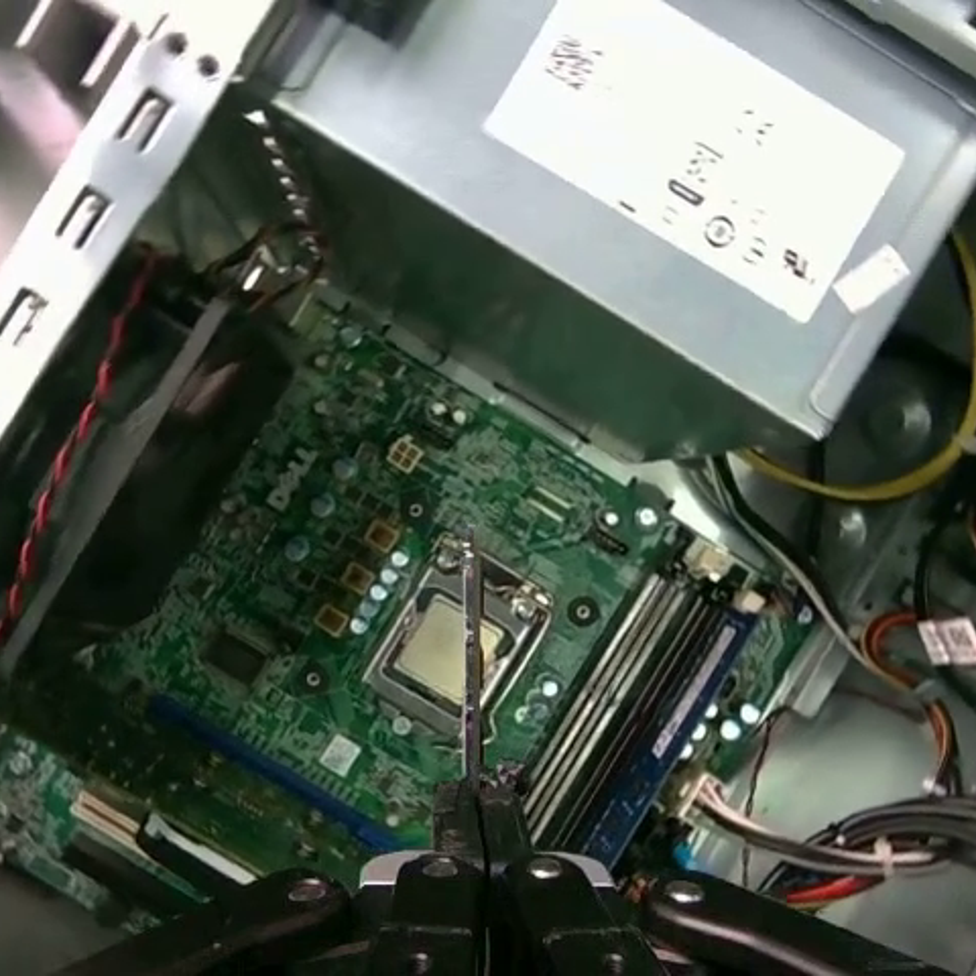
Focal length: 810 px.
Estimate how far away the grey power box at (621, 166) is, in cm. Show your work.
Actual size ≈ 11.7 cm
Edges: (404, 38), (889, 324)
Size in the image = sqrt((889 - 404)^2 + (324 - 38)^2) = 563 px
Depth = focal length * actual size / size in the image = 810 * 11.7 / 563 = 16.8 cm
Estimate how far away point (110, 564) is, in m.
0.208
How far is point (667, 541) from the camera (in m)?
0.309
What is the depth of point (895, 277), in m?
0.167
